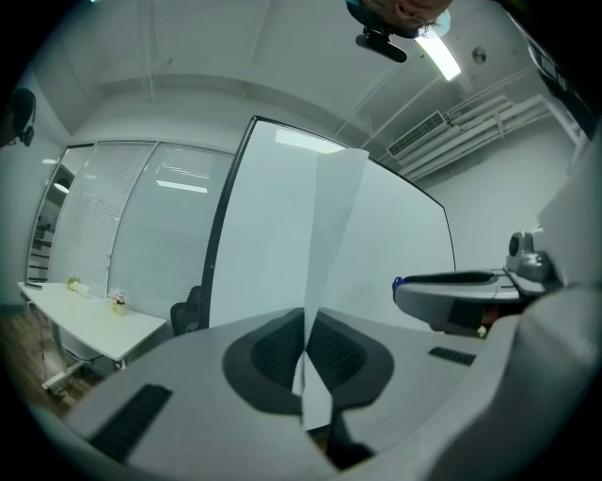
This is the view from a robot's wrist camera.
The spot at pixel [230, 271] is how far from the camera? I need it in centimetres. ~24.8 centimeters
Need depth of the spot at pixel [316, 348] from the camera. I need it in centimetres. ~8.6 centimeters
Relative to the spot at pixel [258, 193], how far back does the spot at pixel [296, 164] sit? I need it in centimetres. ~5.6 centimeters
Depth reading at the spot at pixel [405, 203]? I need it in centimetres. ~50.5 centimeters
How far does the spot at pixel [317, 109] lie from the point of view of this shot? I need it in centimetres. ~150.3 centimeters
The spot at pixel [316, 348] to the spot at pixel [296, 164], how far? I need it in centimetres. ~39.2 centimeters
